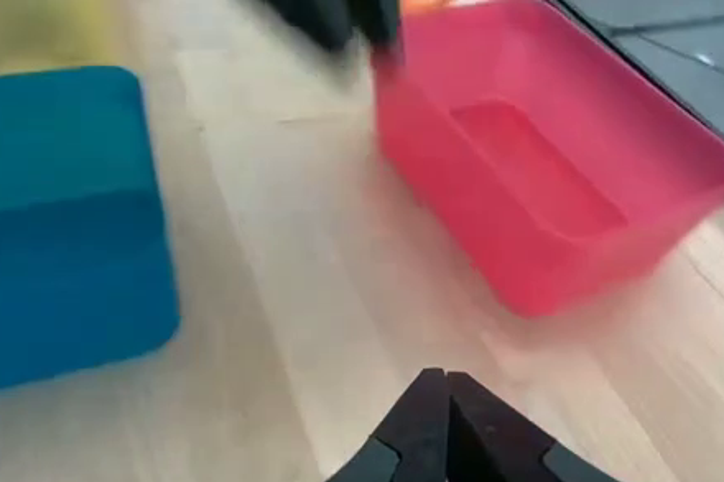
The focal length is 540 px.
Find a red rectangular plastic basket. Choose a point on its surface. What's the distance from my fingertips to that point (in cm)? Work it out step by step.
Where the fingertips would meet: at (450, 389), depth ≈ 10.9 cm
Red rectangular plastic basket: at (566, 171), depth ≈ 34.6 cm
Ahead = object depth - fingertip depth = 34.6 - 10.9 = 23.7 cm
Right of the fingertips ≈ 9.8 cm
Down from the fingertips ≈ -10.1 cm
Straight-line distance = √(ahead² + right² + down²) = √(23.7² + 9.8² + (-10.1)²) = 27.6 cm
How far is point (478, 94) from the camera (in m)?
0.371
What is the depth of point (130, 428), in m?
0.218
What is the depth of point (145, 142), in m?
0.264
